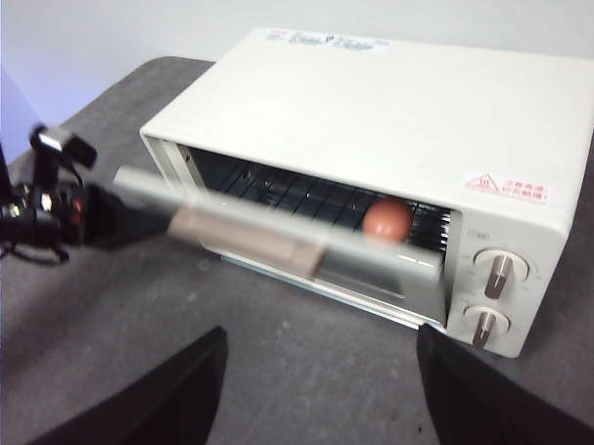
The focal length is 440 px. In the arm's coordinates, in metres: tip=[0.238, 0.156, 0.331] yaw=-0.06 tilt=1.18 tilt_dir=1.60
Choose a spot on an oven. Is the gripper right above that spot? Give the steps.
Oven: pixel (391, 98)
Going straight down, the gripper lands: below the image
Offset right in the image ≈ 0.043 m
Offset up in the image ≈ 0.285 m
Image right, in the arm's axes = (cos(yaw), sin(yaw)) = (cos(-0.06), sin(-0.06)) = (0.998, -0.060)
Image up, in the arm's axes = (-sin(yaw), cos(yaw)) = (0.060, 0.998)
Move = offset right × image right + offset up × image up = 0.043 × (0.998, -0.060) + 0.285 × (0.060, 0.998) = (0.060, 0.282) m
Target = tip + move = (0.238, 0.156) + (0.060, 0.282) = (0.298, 0.438) m
Distance to move = √(0.060² + 0.282²) = 0.288 m
Lined up (within 0.02 m)? 0.288 ≥ 0.02, so no
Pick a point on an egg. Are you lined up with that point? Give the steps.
Egg: pixel (388, 218)
Going straight down, the gripper lands: below the image
Offset right in the image ≈ 0.028 m
Offset up in the image ≈ 0.237 m
Image right, in the arm's axes = (cos(yaw), sin(yaw)) = (cos(-0.06), sin(-0.06)) = (0.998, -0.060)
Image up, in the arm's axes = (-sin(yaw), cos(yaw)) = (0.060, 0.998)
Move = offset right × image right + offset up × image up = 0.028 × (0.998, -0.060) + 0.237 × (0.060, 0.998) = (0.042, 0.235) m
Target = tip + move = (0.238, 0.156) + (0.042, 0.235) = (0.280, 0.391) m
Distance to move = √(0.042² + 0.235²) = 0.239 m
Lined up (within 0.02 m)? 0.239 ≥ 0.02, so no
